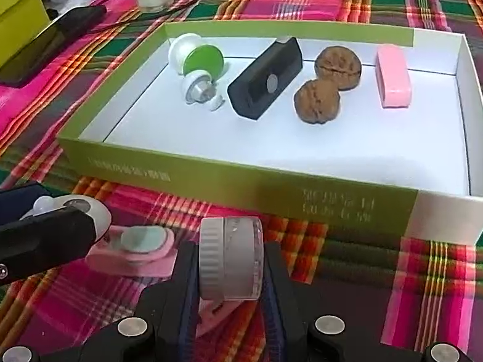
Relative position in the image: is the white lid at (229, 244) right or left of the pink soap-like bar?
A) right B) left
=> B) left
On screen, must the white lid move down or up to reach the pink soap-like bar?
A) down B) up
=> B) up
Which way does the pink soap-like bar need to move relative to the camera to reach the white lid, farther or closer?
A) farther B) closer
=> B) closer
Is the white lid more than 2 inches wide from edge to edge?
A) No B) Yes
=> A) No
